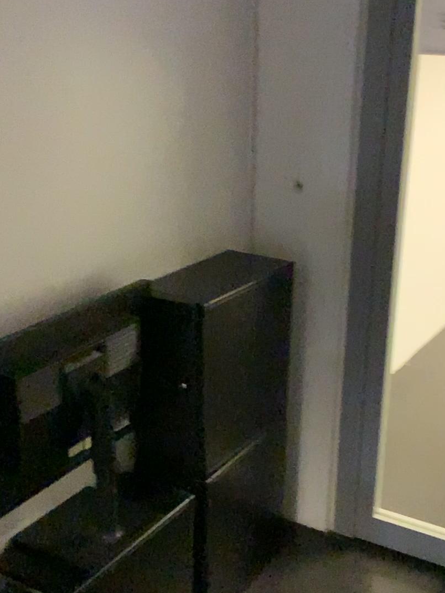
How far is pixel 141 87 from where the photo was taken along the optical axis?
2.02 metres

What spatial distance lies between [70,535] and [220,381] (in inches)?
22.5

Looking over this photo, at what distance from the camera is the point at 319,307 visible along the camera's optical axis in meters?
2.53

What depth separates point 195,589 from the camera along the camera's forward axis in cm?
219

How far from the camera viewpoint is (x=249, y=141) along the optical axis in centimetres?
249

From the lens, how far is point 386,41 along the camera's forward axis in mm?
2247

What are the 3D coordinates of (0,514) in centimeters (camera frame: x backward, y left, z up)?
(-183, 46, -45)

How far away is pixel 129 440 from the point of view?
1.96 meters

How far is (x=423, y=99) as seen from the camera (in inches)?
145

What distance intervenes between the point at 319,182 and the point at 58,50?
2.91 ft

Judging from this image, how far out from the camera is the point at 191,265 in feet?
7.71

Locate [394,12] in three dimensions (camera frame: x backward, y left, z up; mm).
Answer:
(-2230, -433, 714)

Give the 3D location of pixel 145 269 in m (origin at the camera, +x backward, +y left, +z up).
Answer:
(-2.17, 0.19, 0.06)

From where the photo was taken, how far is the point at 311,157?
241 centimetres
